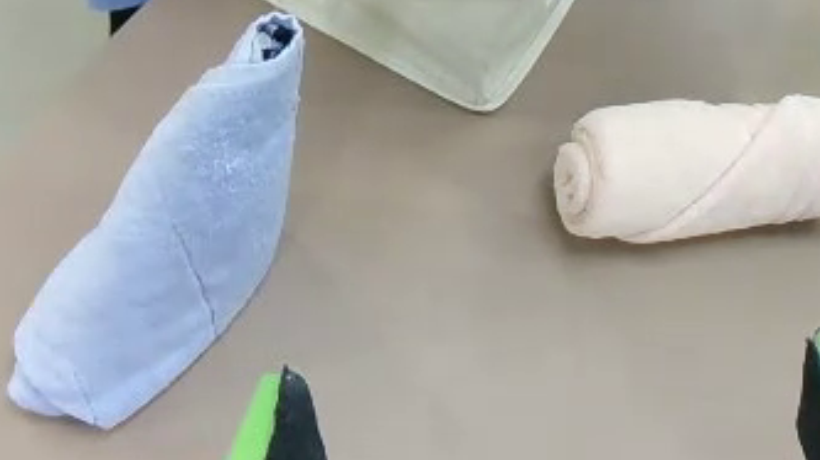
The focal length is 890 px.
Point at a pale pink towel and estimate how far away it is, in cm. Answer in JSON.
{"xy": [651, 170], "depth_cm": 54.1}
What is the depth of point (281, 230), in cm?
50.9
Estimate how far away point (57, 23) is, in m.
1.588
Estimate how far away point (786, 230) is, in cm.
62.7
